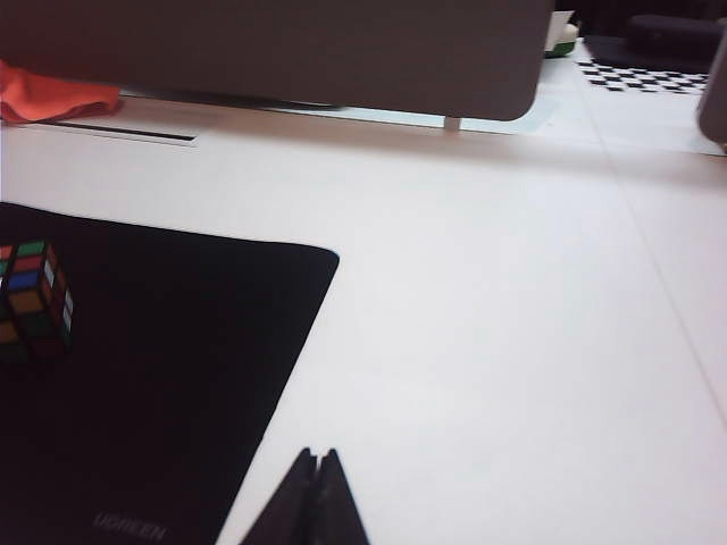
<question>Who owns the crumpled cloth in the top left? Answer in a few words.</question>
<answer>Can't tell from the photo</answer>
<question>So how far away from us is the cube located at (x=35, y=299) in this picture (inches)? Return JSON.</question>
<answer>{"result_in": 12.3}</answer>
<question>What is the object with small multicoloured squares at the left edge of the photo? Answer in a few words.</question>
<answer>A Rubik's cube</answer>
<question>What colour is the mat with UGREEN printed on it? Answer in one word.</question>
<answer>Black</answer>
